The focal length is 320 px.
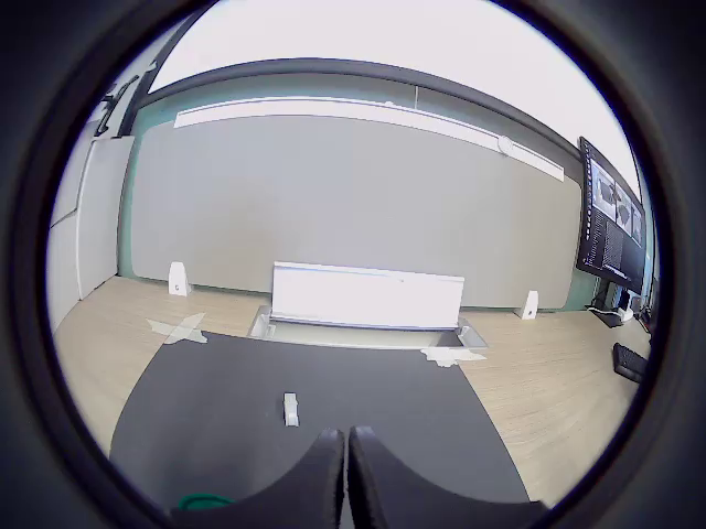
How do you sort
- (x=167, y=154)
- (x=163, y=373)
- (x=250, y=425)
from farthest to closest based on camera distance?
(x=167, y=154) → (x=163, y=373) → (x=250, y=425)

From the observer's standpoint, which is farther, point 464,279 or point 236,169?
point 464,279

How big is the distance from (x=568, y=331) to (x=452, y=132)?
0.472 metres

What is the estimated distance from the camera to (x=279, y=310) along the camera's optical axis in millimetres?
498

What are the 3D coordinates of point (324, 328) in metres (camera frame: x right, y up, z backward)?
(-0.049, -0.088, -0.494)

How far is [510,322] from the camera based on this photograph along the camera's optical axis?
529mm

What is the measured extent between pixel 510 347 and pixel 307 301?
0.342 metres

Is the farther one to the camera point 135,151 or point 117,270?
point 117,270

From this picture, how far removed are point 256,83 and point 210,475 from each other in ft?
1.919

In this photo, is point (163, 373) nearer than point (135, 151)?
Yes

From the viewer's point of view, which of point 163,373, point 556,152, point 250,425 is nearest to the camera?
point 250,425

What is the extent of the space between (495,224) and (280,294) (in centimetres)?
38.7

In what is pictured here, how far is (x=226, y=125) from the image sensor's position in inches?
15.99

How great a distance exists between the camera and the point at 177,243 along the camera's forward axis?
0.459 m

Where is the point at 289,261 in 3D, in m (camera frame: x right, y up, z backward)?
(-0.105, 0.018, -0.490)

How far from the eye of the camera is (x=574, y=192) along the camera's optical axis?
1.600ft

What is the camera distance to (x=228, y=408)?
249 mm

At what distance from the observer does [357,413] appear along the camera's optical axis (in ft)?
0.911

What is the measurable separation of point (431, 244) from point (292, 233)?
22.2 centimetres

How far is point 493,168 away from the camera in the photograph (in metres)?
0.465

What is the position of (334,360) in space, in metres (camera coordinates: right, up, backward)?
(-0.026, -0.106, -0.370)

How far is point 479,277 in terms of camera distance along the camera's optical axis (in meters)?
0.527

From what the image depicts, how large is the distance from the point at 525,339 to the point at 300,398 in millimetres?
393
